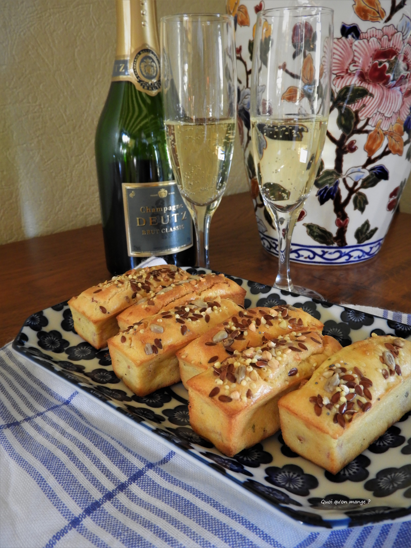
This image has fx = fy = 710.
estimated depth of the bottle label at (155,219) = 55.9 centimetres
estimated depth of the spot at pixel (163,383) = 42.8 centimetres
estimated depth of the glass stem at (284,247) = 51.6 centimetres
estimated depth of the mini loaf cake at (251,390) = 37.9 centimetres
